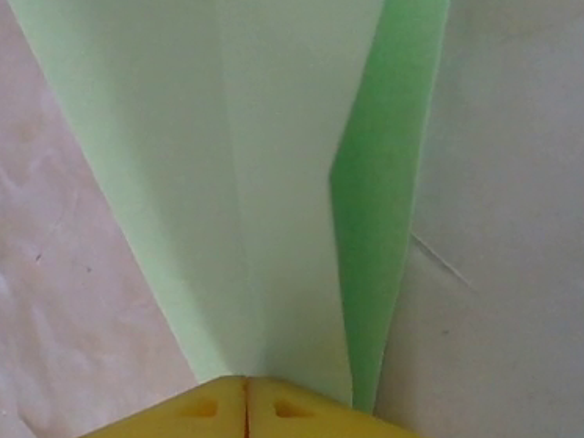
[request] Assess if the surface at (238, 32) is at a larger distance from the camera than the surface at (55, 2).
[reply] No
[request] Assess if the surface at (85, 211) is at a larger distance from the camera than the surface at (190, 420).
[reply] Yes
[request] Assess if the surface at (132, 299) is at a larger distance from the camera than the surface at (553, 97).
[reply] Yes
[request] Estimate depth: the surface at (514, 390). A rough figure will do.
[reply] The surface at (514, 390) sits about 8 cm away.
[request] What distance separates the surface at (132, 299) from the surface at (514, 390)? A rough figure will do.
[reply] It comes to 7 cm.
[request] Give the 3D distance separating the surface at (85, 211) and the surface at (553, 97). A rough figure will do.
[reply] ~8 cm
